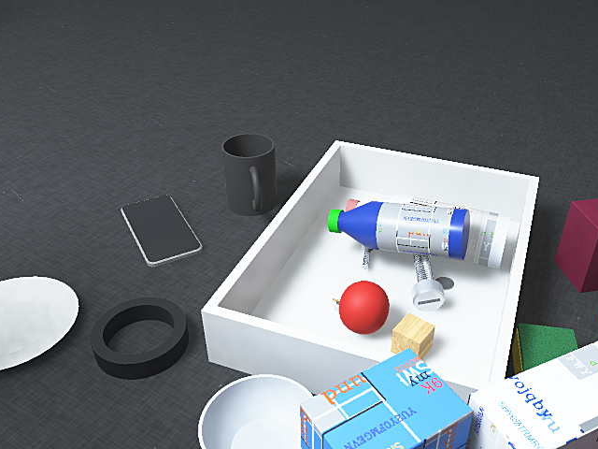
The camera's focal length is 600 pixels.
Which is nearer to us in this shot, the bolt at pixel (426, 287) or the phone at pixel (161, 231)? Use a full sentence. Comparing how far the bolt at pixel (426, 287) and the phone at pixel (161, 231) are from the camera, the nearer is the bolt.
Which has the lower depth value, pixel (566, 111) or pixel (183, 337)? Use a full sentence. Between pixel (566, 111) and pixel (183, 337), the one that comes first in depth is pixel (183, 337).
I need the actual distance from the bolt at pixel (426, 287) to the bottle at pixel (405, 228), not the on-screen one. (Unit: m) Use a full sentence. From the bolt at pixel (426, 287) to the bottle at pixel (405, 228) it is 0.073 m.
